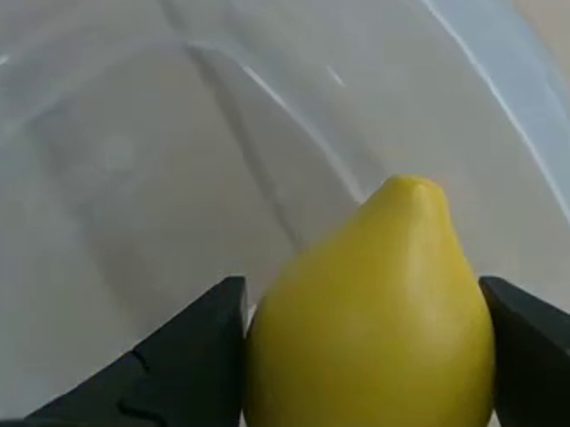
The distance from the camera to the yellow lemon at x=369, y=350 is 8 cm.
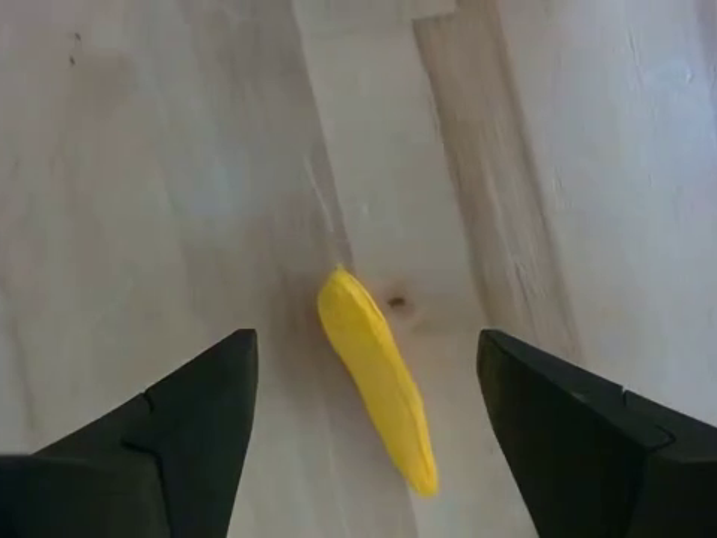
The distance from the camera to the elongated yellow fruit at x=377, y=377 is 12 cm.
